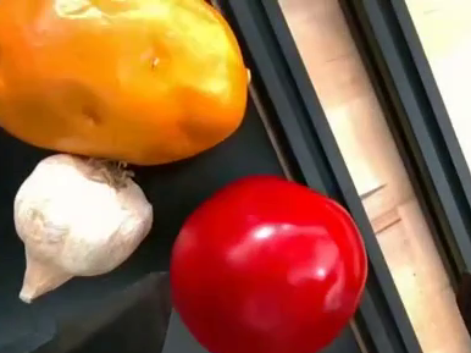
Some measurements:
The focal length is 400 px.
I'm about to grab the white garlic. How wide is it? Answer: approximately 4.6 cm
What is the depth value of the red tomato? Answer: approximately 12.4 cm
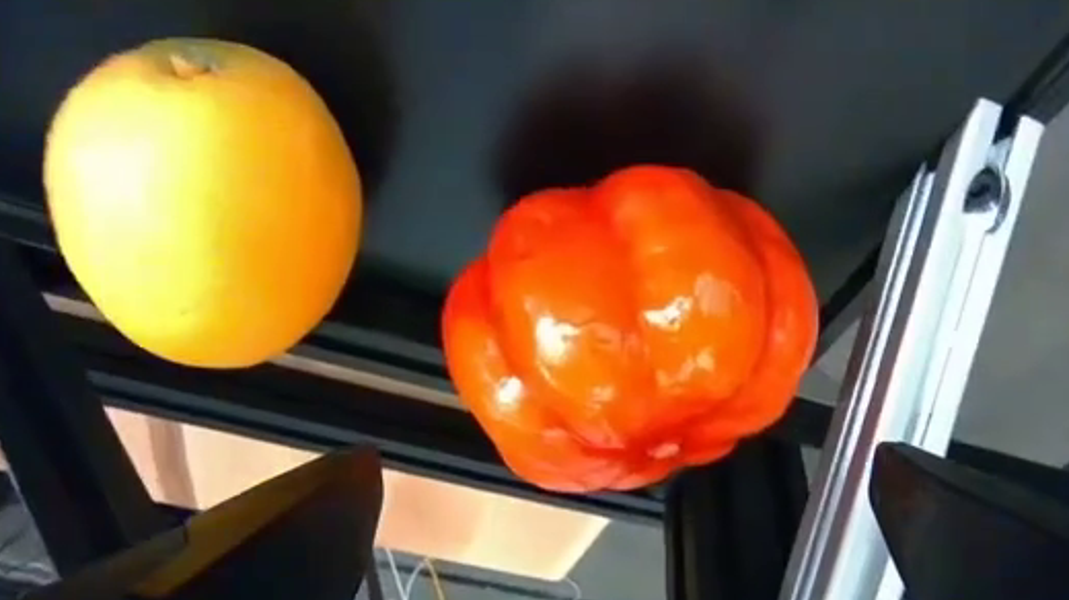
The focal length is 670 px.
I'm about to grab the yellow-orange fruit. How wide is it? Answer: approximately 6.1 cm
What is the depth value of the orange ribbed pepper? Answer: approximately 12.7 cm
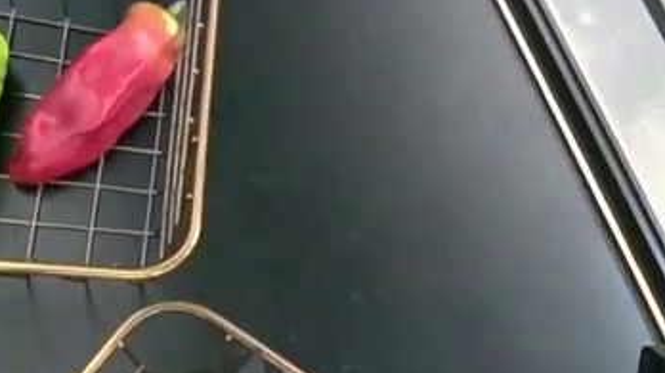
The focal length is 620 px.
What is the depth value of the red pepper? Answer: approximately 32.9 cm
